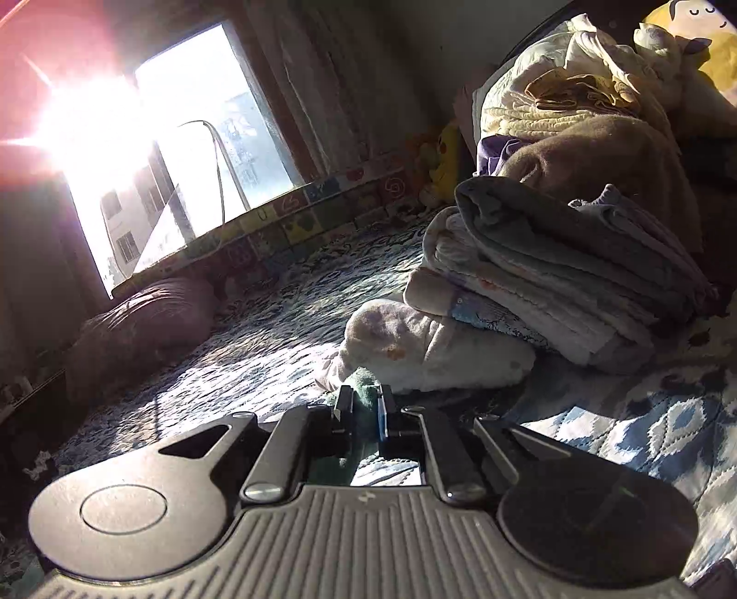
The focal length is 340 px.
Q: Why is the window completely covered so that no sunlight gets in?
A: The window isn't covered; bright sunlight is streaming in through it.
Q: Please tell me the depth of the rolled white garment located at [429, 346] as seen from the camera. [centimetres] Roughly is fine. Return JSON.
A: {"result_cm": 31}
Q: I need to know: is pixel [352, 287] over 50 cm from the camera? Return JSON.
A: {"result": true}
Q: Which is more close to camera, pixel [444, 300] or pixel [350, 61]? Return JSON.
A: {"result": "pixel [444, 300]"}
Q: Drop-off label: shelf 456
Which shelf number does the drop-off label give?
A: Shelf 456
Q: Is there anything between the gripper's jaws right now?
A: Yes, a piece of soft green fabric is at the tips of the jaws.
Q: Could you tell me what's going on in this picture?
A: A black gripper reaches over a patterned bed with folded clothes and blankets piled on it, while bright sun shines through a window.
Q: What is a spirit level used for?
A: It is used to check whether a surface is perfectly horizontal or vertical.
